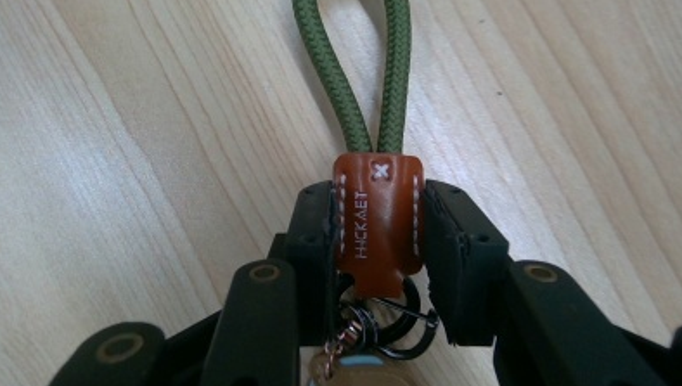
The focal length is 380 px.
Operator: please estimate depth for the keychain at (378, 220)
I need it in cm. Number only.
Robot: 8.6
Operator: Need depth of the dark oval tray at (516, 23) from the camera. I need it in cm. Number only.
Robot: Dark oval tray not visible.
